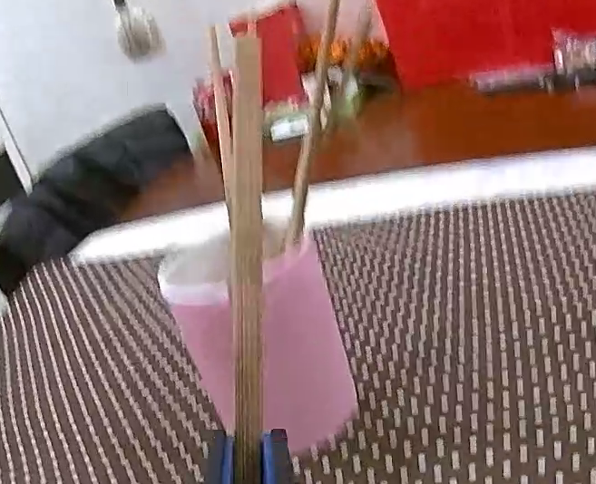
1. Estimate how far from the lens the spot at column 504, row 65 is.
Around 0.865 metres
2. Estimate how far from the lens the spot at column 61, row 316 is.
Around 0.535 metres
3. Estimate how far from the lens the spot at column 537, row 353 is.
Around 0.302 metres
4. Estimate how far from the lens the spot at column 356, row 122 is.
Around 0.849 metres
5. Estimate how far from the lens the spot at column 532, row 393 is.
Around 0.277 metres
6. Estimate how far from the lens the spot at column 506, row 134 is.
Around 0.632 metres
